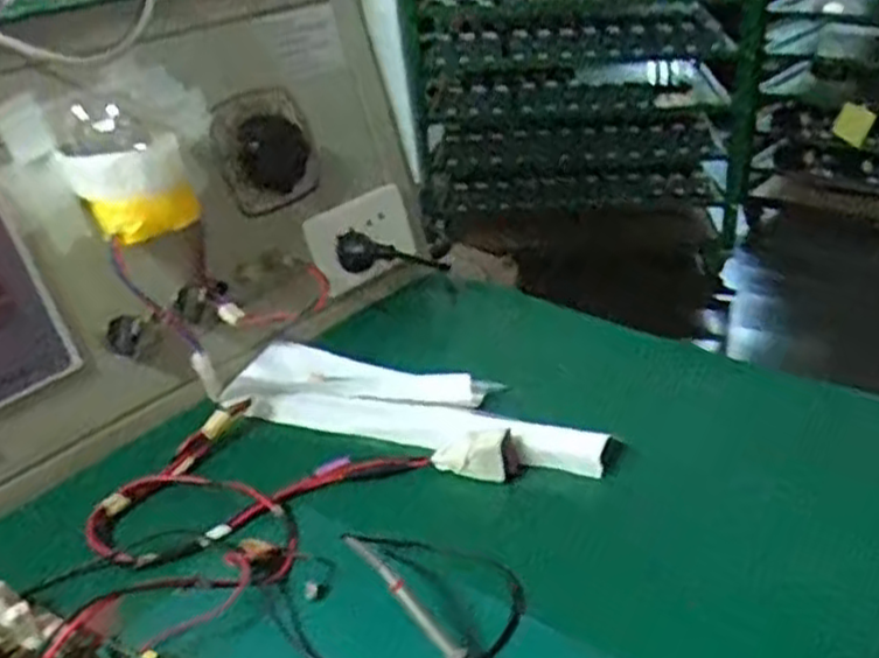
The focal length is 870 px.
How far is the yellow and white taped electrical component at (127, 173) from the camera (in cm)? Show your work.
Opposite edges: (93, 99), (145, 242)
Physical size ≈ 10.6 cm
Apparent size = √((145 − 93)² + (242 − 99)²) = 152 px
Distance from the camera = focal length × physical size / apparent size = 870 × 10.6 / 152 = 60.7 cm
